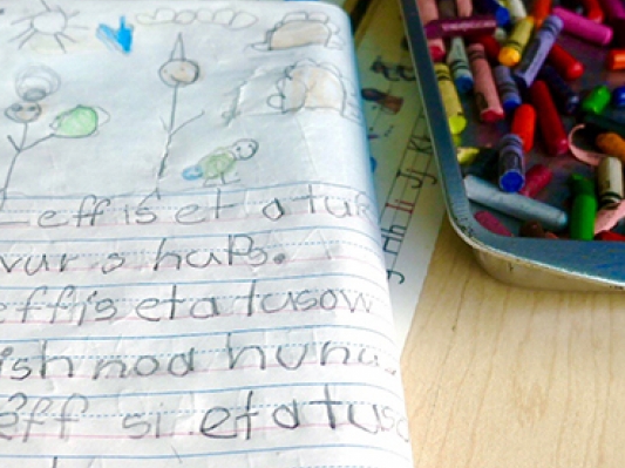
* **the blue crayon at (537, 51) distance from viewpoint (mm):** 767
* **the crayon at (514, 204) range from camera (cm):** 66.5
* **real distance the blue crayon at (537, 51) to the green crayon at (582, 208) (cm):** 15.3
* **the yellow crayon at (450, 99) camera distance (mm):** 724
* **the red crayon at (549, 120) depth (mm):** 721
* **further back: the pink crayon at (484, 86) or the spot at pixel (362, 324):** pink crayon at (484, 86)
